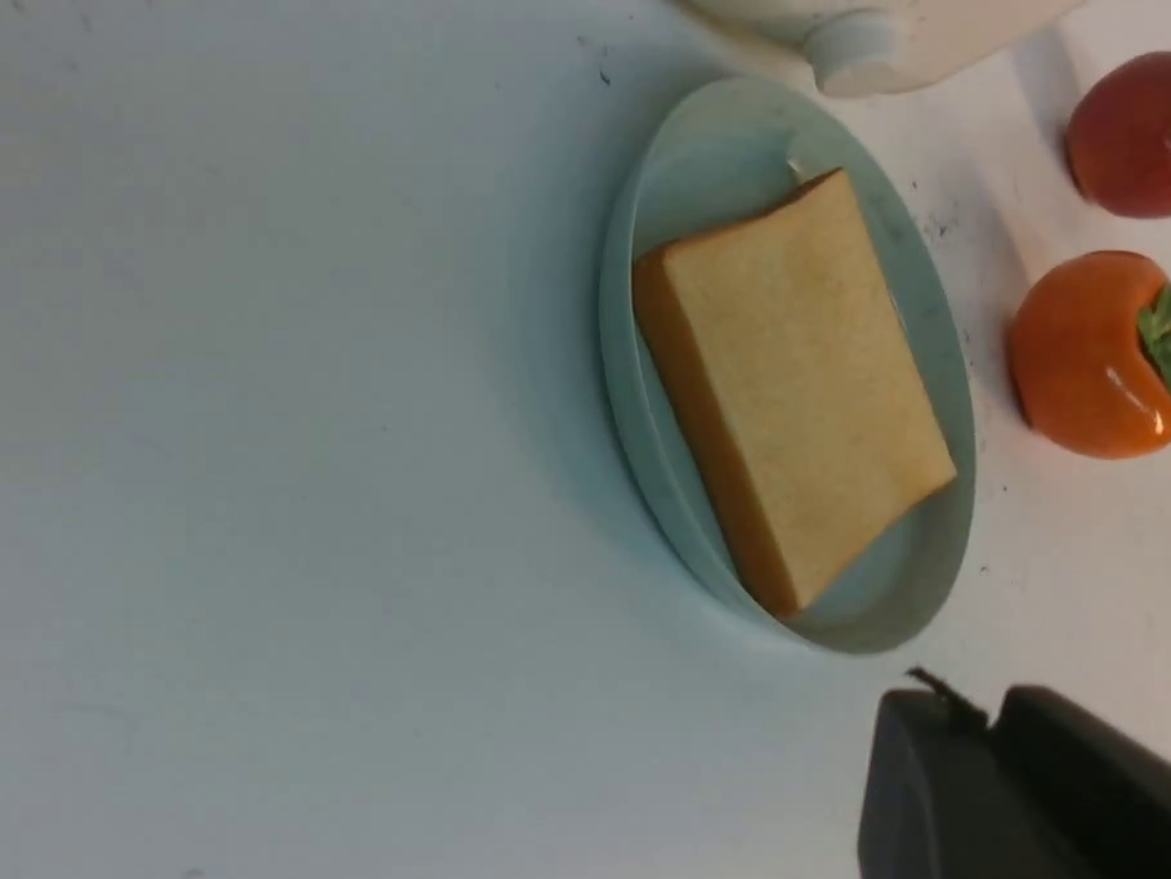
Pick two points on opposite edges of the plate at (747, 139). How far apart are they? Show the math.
Real size ≈ 18.1 cm
Opposite edges: (723, 82), (845, 651)
Apparent size = √((845 - 723)² + (651 - 82)²) = 582 px
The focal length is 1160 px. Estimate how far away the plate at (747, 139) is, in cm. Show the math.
Depth = focal length × real size / apparent size = 1160 × 18.1 / 582 = 36.1 cm
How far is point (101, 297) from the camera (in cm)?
22.2
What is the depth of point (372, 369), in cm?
26.6
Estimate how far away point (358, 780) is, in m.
0.24
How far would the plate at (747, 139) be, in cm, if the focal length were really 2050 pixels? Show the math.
Depth = focal length × real size / apparent size = 2050 × 18.1 / 582 = 63.8 cm
